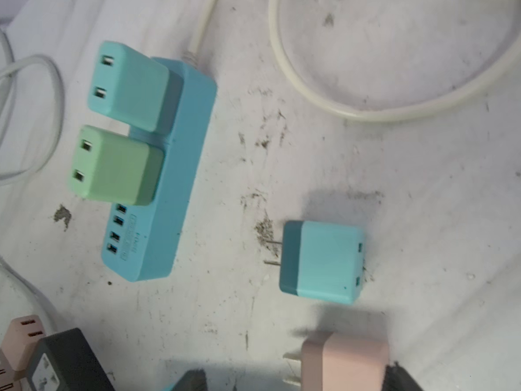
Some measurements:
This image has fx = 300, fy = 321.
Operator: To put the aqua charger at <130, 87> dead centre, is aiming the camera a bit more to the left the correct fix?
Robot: yes
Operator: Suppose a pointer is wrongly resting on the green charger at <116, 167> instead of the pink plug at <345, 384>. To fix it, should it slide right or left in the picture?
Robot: right
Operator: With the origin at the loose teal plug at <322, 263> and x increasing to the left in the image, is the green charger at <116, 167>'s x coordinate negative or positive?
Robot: positive
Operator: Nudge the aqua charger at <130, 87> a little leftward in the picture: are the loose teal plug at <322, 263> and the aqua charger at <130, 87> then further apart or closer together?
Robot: further apart
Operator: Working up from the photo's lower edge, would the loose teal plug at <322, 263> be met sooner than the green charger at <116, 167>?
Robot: yes
